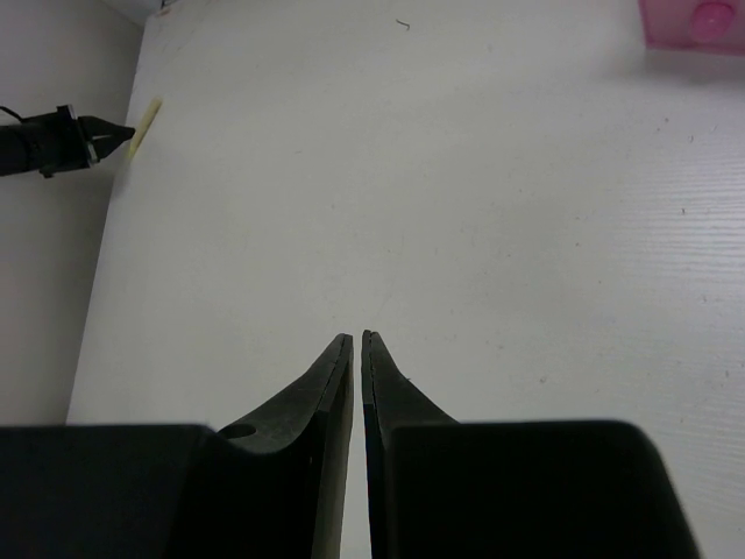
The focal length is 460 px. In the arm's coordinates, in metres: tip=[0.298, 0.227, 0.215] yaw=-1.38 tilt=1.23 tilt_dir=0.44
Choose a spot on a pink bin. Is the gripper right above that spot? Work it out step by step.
Pink bin: at (704, 26)
Spot straight below the gripper: (536, 375)
Gap right in the image: about 0.121 m
Gap up in the image: about 0.173 m
Image right, in the arm's axes = (cos(yaw), sin(yaw)) = (cos(-1.38), sin(-1.38)) = (0.190, -0.982)
Image up, in the arm's axes = (-sin(yaw), cos(yaw)) = (0.982, 0.190)
Move = gap right * image right + gap up * image up = 0.121 * (0.190, -0.982) + 0.173 * (0.982, 0.190) = (0.193, -0.086) m
Goal = tip + move = (0.298, 0.227) + (0.193, -0.086) = (0.491, 0.141) m
Distance to move = sqrt(0.193^2 + (-0.086)^2) = 0.211 m
Lined up (within 0.02 m)? 0.211 >= 0.02, so no
